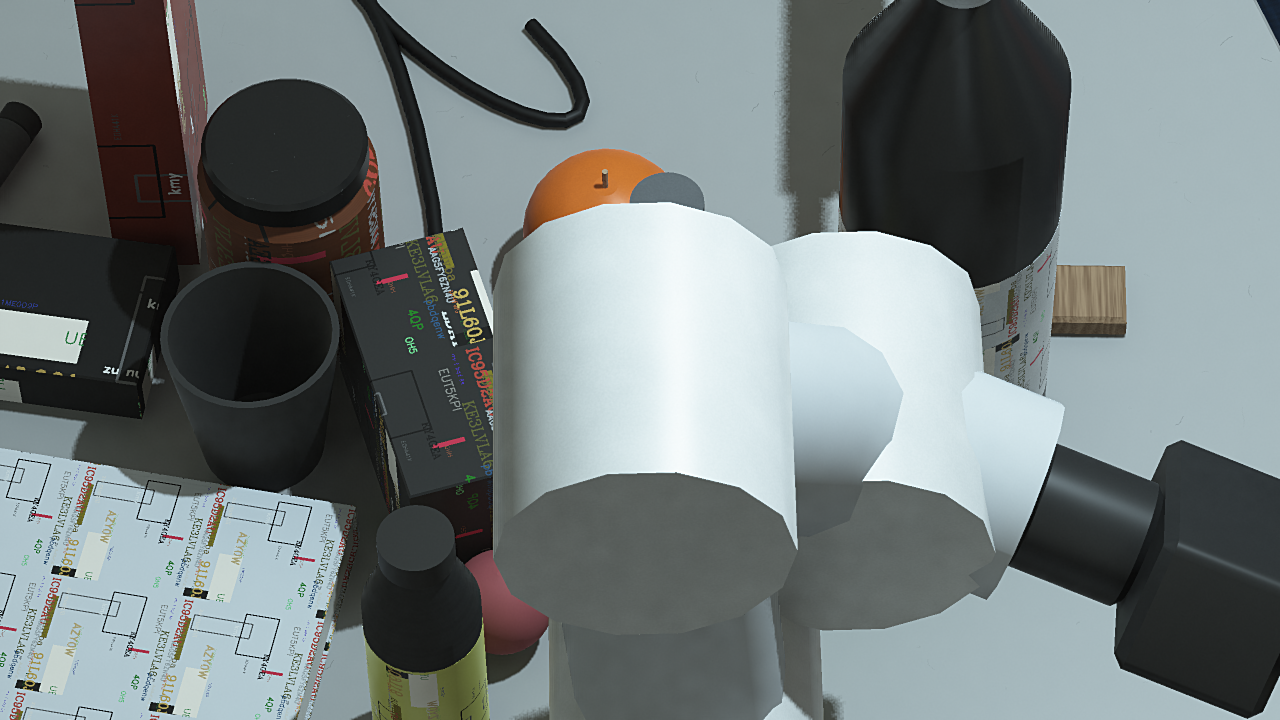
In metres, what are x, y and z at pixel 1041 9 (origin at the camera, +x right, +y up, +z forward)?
(0.178, 0.155, 2.377)

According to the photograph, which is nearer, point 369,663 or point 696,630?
point 696,630

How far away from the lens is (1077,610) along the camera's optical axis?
219.7cm

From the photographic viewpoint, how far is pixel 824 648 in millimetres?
2189

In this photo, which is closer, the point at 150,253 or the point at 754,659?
the point at 754,659

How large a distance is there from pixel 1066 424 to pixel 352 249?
1.011 ft

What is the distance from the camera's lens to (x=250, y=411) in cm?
216.8

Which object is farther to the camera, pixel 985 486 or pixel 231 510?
pixel 231 510

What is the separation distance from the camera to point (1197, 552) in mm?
1935

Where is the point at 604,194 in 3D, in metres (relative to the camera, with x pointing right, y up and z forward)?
(-0.015, 0.069, 2.240)

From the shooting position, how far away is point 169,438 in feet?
7.39

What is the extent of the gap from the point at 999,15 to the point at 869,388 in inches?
6.97

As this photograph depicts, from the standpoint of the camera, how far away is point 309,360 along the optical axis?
223.1cm

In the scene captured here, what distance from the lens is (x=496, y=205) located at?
7.609 ft

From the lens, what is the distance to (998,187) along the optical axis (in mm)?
2049

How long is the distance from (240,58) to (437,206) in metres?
0.12

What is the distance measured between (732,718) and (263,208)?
0.36 m
